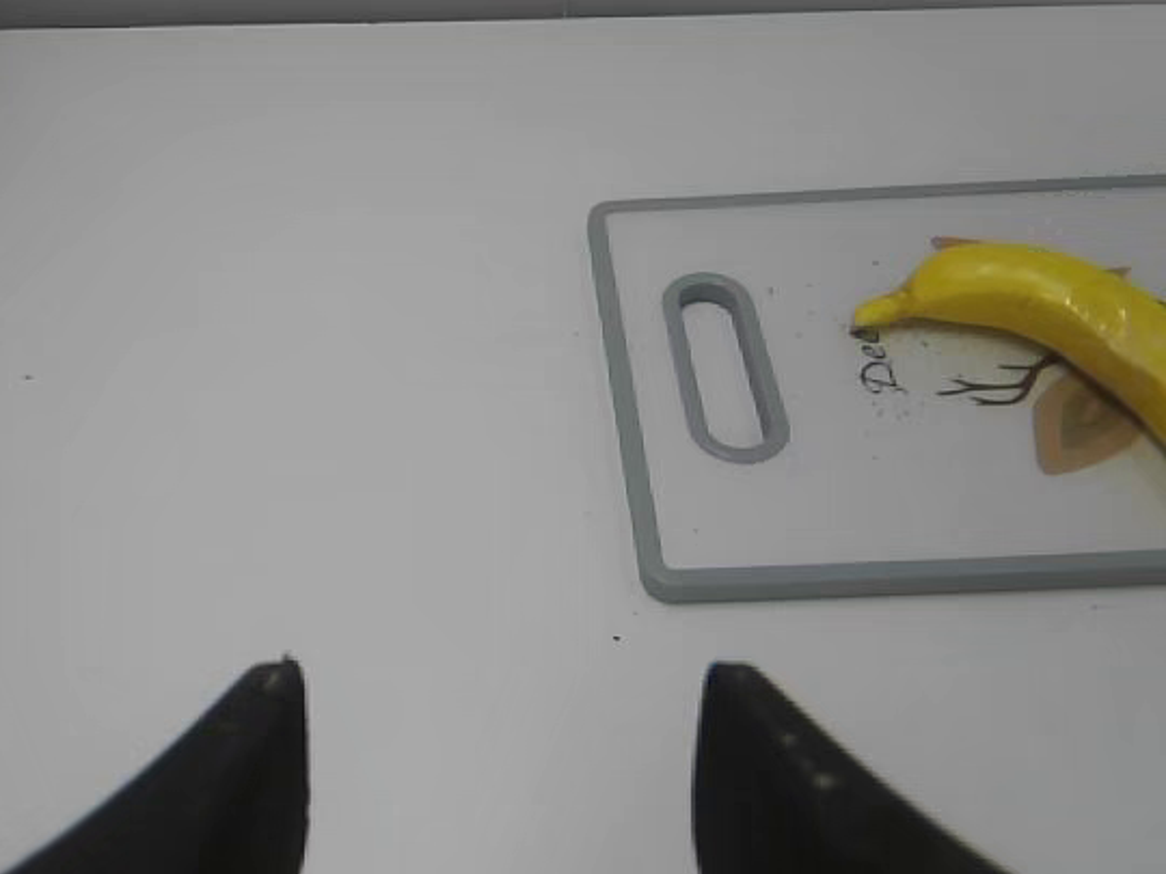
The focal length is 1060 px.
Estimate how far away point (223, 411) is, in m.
0.453
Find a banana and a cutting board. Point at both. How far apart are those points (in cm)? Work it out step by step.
Banana: at (1048, 298), depth ~ 43.4 cm
Cutting board: at (808, 460), depth ~ 42.0 cm
Offset across the image ~ 12.0 cm
Depth offset = 43.4 - 42.0 = 1.4 cm
Total distance = sqrt(offset across the image**2 + depth offset**2) = sqrt(12.0**2 + 1.4**2) = 12.1 cm
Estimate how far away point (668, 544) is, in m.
0.396
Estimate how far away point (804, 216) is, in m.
0.515
